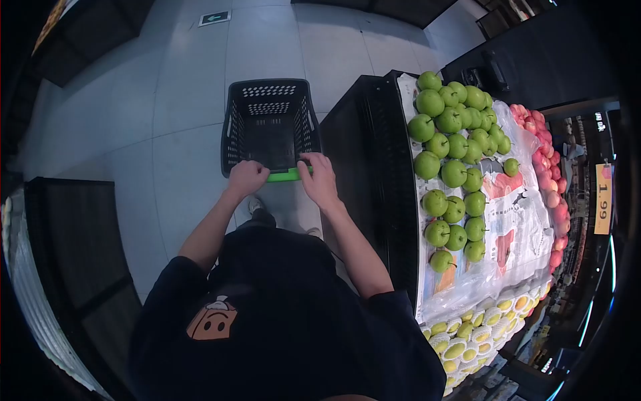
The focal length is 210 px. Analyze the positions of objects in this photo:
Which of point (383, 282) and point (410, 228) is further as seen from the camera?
point (410, 228)

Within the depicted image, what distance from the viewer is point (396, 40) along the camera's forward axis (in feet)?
5.191

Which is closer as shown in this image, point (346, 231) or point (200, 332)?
point (200, 332)

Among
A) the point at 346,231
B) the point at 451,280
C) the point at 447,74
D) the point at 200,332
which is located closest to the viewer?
the point at 200,332

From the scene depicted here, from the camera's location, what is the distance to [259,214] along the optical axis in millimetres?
1264

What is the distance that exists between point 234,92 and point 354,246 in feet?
2.731

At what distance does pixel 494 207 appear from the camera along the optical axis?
508 mm

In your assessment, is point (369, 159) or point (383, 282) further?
point (369, 159)

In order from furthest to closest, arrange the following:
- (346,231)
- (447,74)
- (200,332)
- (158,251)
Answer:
(447,74)
(158,251)
(346,231)
(200,332)

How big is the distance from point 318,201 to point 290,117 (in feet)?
3.076

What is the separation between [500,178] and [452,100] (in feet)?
1.095

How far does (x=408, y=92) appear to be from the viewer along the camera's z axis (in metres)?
0.486

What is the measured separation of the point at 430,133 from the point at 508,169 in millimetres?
458

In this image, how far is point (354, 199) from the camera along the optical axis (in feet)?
2.462

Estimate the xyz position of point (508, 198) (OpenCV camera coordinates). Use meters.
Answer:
(0.675, 0.033, 0.481)

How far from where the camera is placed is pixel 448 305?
18.30 inches

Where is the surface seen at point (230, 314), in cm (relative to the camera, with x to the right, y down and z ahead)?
(-9.4, 14.1, 18.7)

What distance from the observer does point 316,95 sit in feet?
4.679

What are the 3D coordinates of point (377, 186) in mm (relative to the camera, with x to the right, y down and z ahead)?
(195, -8, 629)

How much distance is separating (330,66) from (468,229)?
1506 millimetres

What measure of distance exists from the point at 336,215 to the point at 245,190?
0.212 metres

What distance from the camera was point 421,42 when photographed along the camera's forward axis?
1662mm

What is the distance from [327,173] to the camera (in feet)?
1.530
